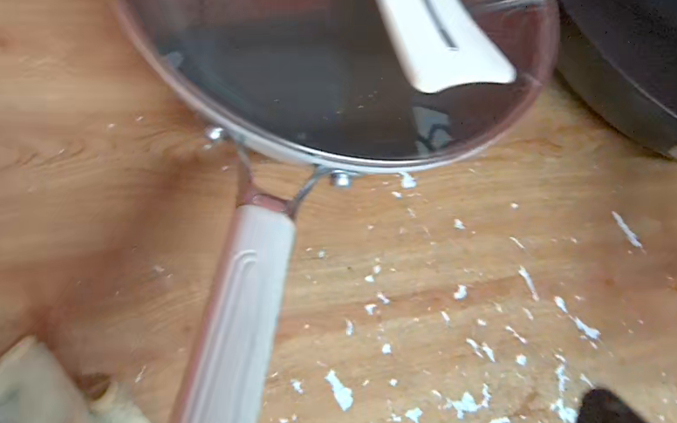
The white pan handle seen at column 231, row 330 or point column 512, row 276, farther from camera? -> point column 512, row 276
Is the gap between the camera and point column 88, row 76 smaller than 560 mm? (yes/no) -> yes
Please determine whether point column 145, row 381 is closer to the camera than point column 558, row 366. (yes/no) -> yes
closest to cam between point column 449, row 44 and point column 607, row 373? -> point column 449, row 44
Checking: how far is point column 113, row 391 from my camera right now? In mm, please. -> about 302 mm
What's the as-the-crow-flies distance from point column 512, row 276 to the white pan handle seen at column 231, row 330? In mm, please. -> about 240 mm
